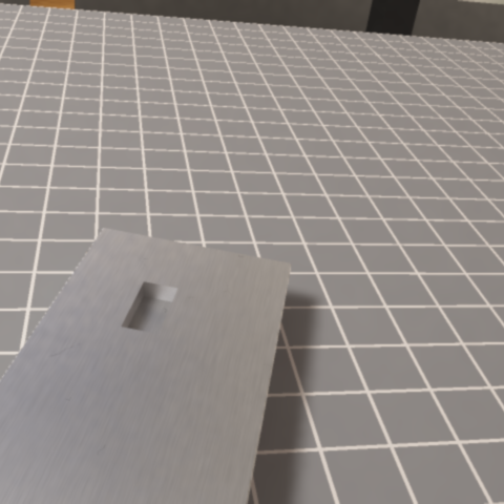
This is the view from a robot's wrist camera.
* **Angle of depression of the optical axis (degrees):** 33
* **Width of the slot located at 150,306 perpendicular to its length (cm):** 1.5
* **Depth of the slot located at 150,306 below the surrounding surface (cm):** 0.8
